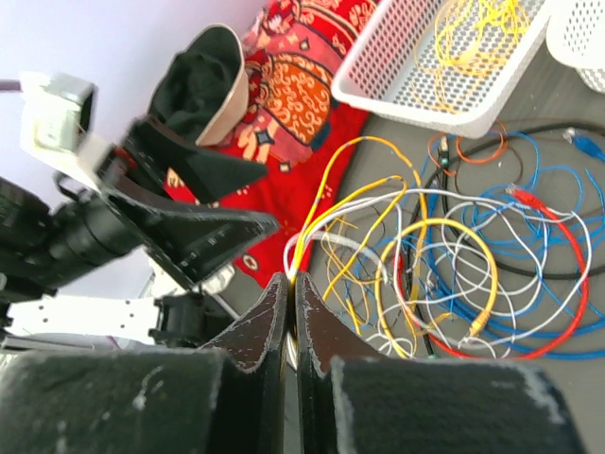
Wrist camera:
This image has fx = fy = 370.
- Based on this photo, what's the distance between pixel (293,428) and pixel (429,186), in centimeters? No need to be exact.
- 49 centimeters
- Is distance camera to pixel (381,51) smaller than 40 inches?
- yes
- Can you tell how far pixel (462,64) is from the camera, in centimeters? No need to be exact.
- Approximately 58 centimeters.
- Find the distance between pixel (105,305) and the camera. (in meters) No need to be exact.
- Roughly 0.54 meters.
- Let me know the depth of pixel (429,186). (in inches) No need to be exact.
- Around 21 inches.
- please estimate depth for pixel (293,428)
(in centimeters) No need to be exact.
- 10 centimeters.
